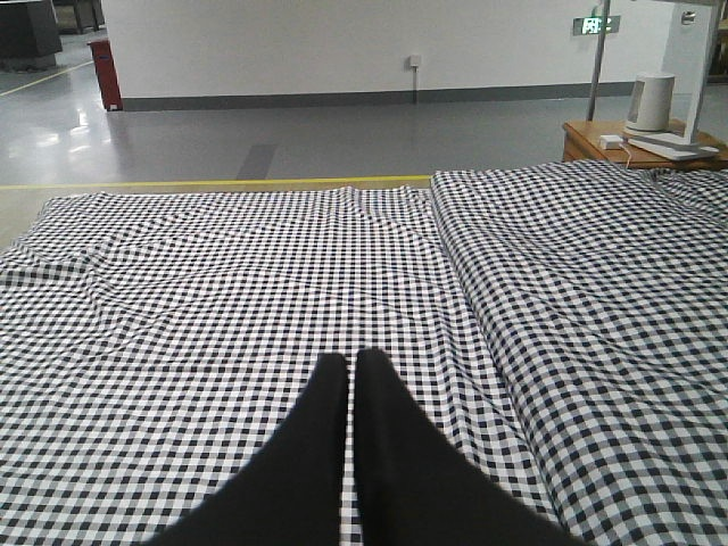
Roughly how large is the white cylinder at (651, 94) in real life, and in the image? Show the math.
Physical size ≈ 18.2 cm
Edges: (646, 131), (654, 73)
Apparent size = √((654 - 646)² + (131 - 73)²) = 59 px
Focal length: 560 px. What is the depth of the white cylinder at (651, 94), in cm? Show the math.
Depth = focal length × physical size / apparent size = 560 × 18.2 / 59 = 172.7 cm
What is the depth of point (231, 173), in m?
3.261
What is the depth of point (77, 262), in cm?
115.4
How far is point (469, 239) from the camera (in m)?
1.076
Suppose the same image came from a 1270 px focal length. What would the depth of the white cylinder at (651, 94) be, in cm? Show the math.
Depth = focal length × physical size / apparent size = 1270 × 18.2 / 59 = 391.8 cm
